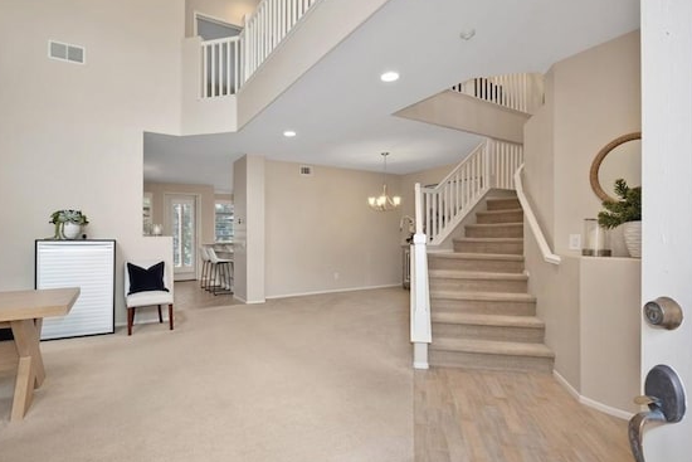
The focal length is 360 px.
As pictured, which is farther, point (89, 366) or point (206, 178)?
point (206, 178)

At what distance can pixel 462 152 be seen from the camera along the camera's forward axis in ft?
20.2

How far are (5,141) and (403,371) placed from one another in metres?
4.83

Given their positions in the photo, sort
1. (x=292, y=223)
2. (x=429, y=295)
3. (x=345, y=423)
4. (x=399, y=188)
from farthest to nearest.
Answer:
(x=399, y=188)
(x=292, y=223)
(x=429, y=295)
(x=345, y=423)

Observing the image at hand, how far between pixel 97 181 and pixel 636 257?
17.3ft

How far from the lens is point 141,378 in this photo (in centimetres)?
280

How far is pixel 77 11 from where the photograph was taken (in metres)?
4.13

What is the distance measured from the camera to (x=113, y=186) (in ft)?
14.2

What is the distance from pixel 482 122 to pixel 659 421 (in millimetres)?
5135

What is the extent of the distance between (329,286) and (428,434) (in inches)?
200

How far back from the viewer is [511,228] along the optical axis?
4.70 meters

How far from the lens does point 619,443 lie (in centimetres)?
207

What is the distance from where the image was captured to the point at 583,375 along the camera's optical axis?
8.48ft

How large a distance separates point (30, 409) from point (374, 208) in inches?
234

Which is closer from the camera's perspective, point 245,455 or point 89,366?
point 245,455

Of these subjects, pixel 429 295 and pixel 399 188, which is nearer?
pixel 429 295

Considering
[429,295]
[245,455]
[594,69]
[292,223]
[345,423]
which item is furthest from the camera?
[292,223]

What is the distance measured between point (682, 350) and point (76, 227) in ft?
16.1

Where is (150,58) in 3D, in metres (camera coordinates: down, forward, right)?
(-2.23, 4.51, -2.54)

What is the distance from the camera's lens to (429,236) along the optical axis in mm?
5218

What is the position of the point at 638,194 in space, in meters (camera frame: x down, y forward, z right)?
(-0.23, 2.41, 1.86)

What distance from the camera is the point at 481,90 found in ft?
17.7

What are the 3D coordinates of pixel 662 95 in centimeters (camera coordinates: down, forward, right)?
(-23, 63, 52)
